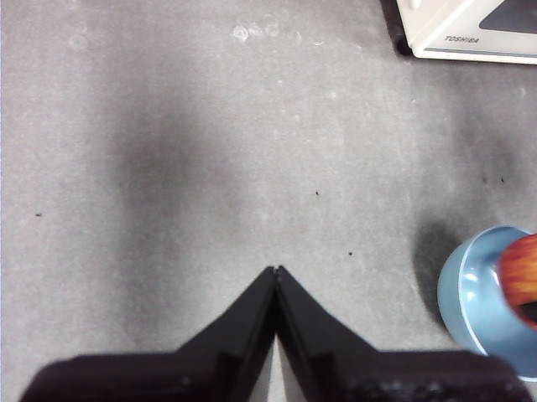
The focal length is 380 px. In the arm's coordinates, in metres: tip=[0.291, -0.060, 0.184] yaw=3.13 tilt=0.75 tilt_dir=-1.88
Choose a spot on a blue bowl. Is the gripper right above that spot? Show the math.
Blue bowl: pixel (480, 320)
Going straight down, the gripper lands at: (215, 313)
Error right in the picture ≈ 0.237 m
Error up in the picture ≈ -0.002 m
Picture right, in the arm's axes = (cos(yaw), sin(yaw)) = (cos(3.13), sin(3.13)) = (-1.000, 0.012)
Picture up, in the arm's axes = (-sin(yaw), cos(yaw)) = (-0.012, -1.000)
Move = error right × picture right + error up × picture up = 0.237 × (-1.000, 0.012) + (-0.002) × (-0.012, -1.000) = (-0.237, 0.005) m
Target = tip + move = (0.291, -0.060) + (-0.237, 0.005) = (0.054, -0.055) m
Length of the move = √((-0.237)² + 0.005²) = 0.237 m
Lined up (within 0.02 m)? 0.237 ≥ 0.02, so no
